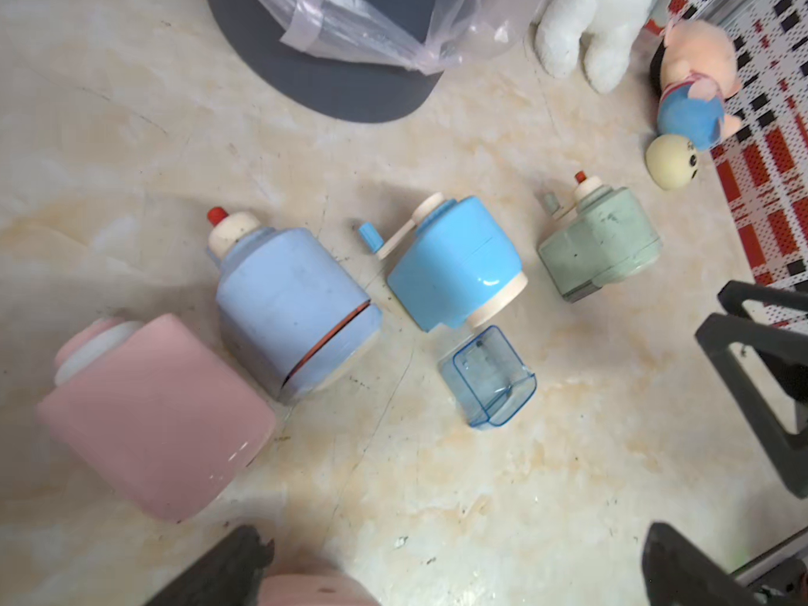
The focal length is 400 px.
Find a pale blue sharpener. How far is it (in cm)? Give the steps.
Pixel: (457, 275)
Opposite edges: (417, 207), (484, 322)
Apparent size = √((484 − 417)² + (322 − 207)²) = 133 px
True size ≈ 8.1 cm
Distance = focal length × true size / apparent size = 400 × 8.1 / 133 = 24.4 cm
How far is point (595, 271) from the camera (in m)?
0.339
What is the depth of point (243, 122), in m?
0.281
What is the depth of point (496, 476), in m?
0.294
